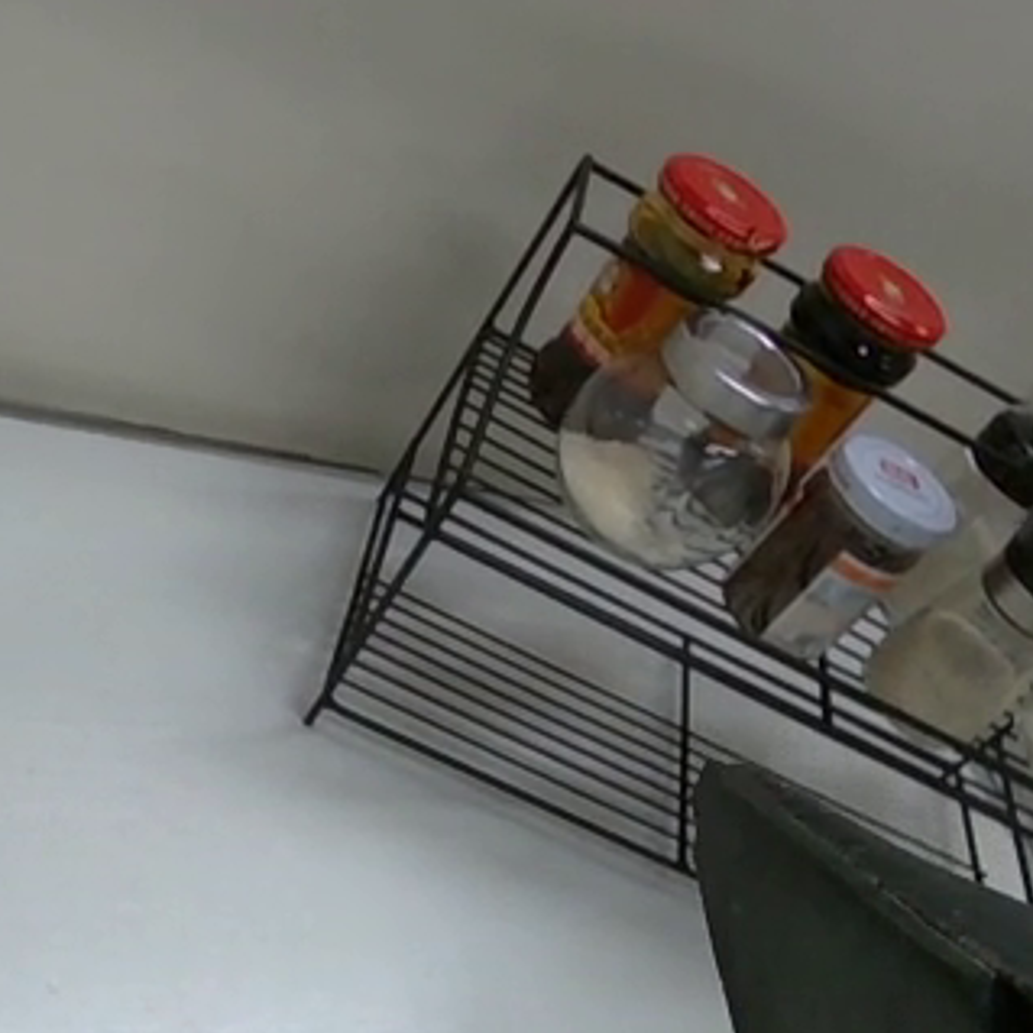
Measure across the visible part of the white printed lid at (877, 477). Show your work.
True size ≈ 5.8 cm
Edge pixels: (842, 442), (938, 539)
Apparent size = √((938 − 842)² + (539 − 442)²) = 136 px
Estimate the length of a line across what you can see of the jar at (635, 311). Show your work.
True size ≈ 14.1 cm
Edge pixels: (548, 418), (743, 180)
Apparent size = √((743 − 548)² + (418 − 180)²) = 308 px
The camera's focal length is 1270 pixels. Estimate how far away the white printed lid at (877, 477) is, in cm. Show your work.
Depth = focal length × true size / apparent size = 1270 × 5.8 / 136 = 54.2 cm
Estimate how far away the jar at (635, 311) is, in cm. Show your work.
Depth = focal length × true size / apparent size = 1270 × 14.1 / 308 = 58.1 cm
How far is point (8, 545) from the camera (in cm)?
63.4
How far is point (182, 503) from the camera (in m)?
0.71
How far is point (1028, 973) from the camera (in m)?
0.08
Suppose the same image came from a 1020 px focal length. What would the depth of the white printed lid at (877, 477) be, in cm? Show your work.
Depth = focal length × true size / apparent size = 1020 × 5.8 / 136 = 43.5 cm
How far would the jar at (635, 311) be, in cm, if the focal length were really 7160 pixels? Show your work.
Depth = focal length × true size / apparent size = 7160 × 14.1 / 308 = 327.8 cm
